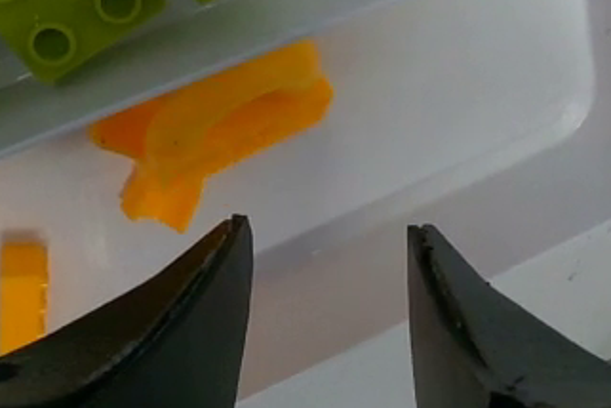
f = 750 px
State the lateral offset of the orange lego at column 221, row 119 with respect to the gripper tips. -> left: 2.9 cm
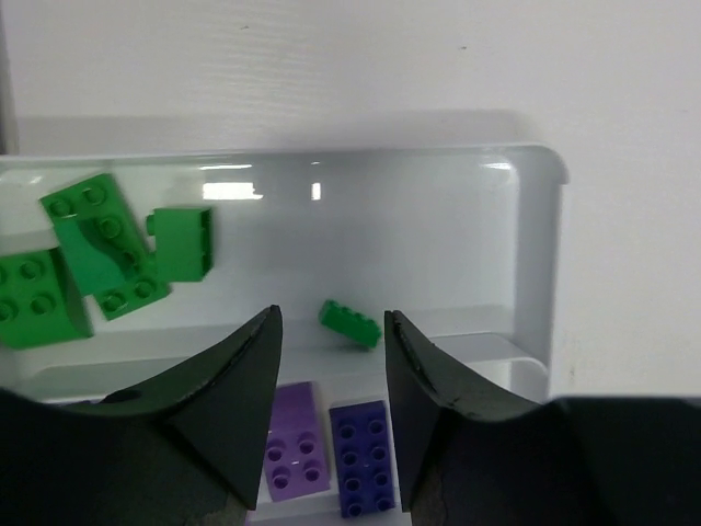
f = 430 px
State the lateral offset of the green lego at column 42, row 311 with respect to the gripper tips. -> left: 13.2 cm
